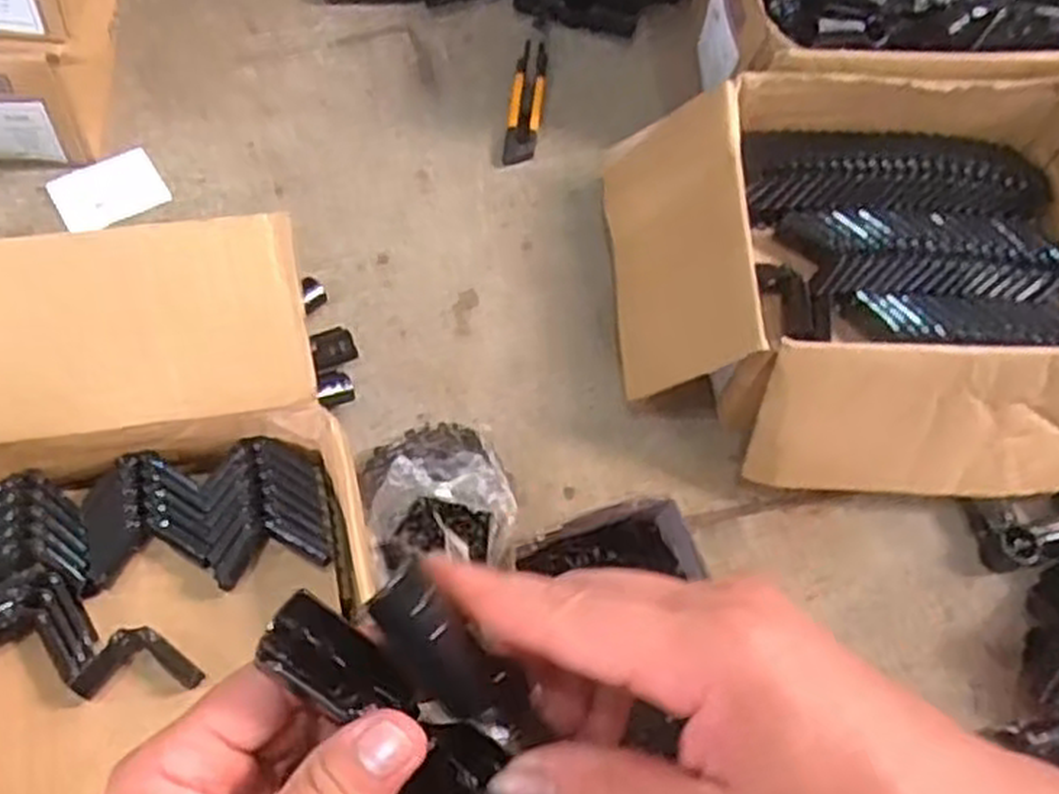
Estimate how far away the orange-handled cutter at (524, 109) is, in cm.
91.2
